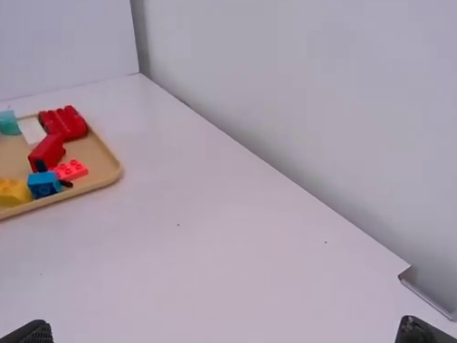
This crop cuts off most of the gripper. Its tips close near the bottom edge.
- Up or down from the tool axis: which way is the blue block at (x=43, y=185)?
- Down
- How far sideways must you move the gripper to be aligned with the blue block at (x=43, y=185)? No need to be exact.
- Left by 0.22 meters
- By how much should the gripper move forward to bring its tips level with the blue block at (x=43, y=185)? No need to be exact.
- ~0.34 meters
